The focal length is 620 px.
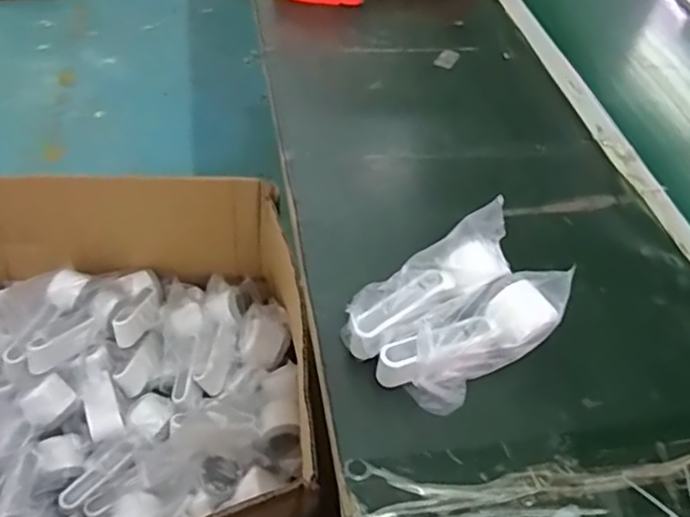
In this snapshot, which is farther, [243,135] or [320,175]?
[243,135]

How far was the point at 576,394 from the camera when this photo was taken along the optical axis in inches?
21.54

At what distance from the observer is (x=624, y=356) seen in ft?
1.881

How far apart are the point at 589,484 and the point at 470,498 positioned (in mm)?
97

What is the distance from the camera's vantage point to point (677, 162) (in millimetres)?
2206

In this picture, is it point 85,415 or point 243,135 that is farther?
point 243,135

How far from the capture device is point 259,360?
0.837m

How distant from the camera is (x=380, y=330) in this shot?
1.717ft

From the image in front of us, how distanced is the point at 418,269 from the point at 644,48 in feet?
6.428

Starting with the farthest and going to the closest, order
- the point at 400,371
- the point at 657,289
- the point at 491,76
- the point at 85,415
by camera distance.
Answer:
the point at 491,76 > the point at 85,415 > the point at 657,289 > the point at 400,371

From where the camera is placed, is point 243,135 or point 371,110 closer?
point 371,110

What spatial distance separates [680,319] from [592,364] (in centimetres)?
11.4

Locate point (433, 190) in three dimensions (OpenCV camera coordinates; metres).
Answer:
(0.107, -0.083, 0.754)

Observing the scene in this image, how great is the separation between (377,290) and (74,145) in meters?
1.676

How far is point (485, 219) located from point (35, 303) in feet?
1.927

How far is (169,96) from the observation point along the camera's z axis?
2.008 meters

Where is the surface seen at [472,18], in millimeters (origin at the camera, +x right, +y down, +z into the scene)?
(202, -379, 984)

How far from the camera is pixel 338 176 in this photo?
2.535 feet

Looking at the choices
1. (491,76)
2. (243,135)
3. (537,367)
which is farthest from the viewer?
(243,135)

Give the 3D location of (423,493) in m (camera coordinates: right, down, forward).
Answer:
(0.061, 0.181, 0.479)

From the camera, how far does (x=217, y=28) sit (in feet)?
7.457

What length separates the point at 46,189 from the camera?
0.833 m

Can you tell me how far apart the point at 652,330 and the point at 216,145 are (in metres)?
1.604
